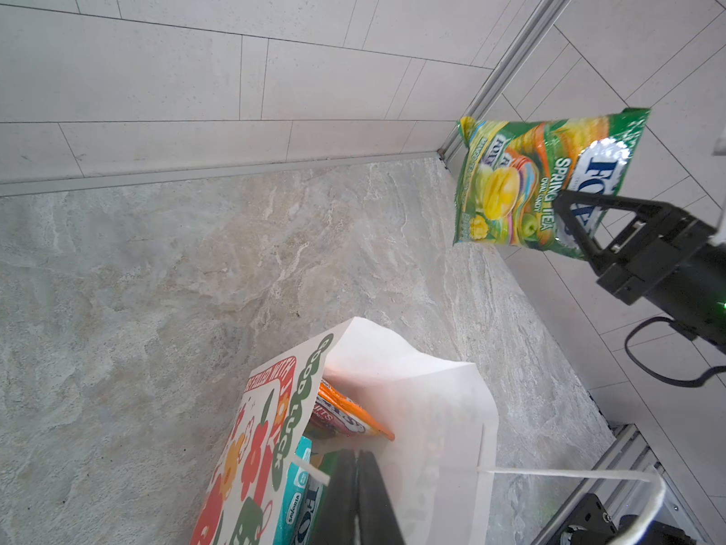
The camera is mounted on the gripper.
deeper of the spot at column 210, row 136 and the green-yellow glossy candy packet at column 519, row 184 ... spot at column 210, row 136
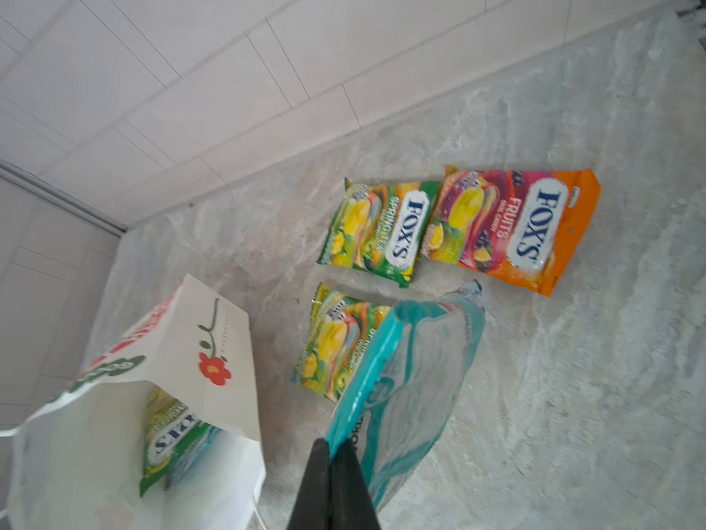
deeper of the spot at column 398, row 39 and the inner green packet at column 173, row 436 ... spot at column 398, row 39
